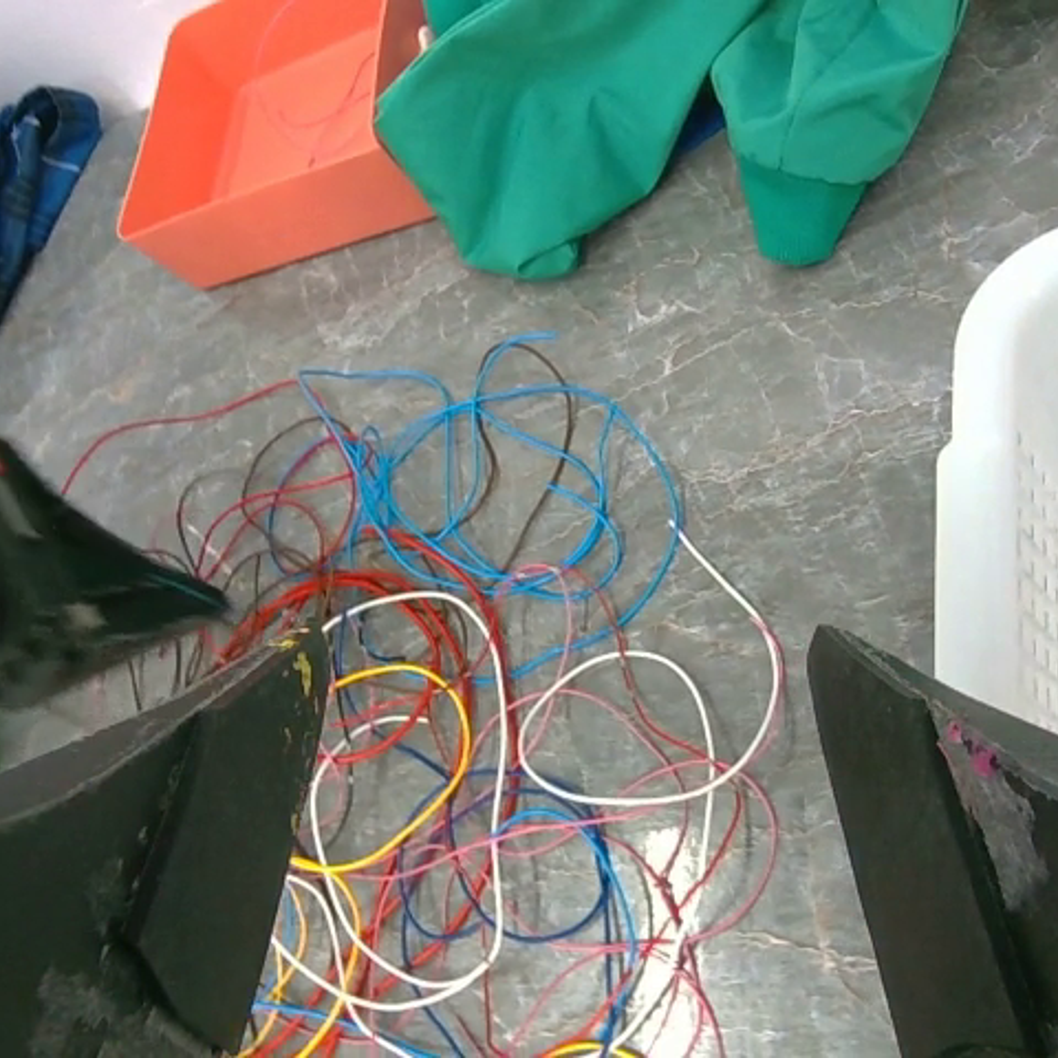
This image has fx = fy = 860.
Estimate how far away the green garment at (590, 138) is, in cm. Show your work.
Actual size ~ 23.5 cm
Edges: (382, 138), (909, 138)
Size in the image = 909 - 382 = 527 px
Distance from the camera = focal length * actual size / size in the image = 860 * 23.5 / 527 = 38.3 cm
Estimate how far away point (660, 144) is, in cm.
39.4
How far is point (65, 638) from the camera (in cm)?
32.0
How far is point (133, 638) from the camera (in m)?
0.34
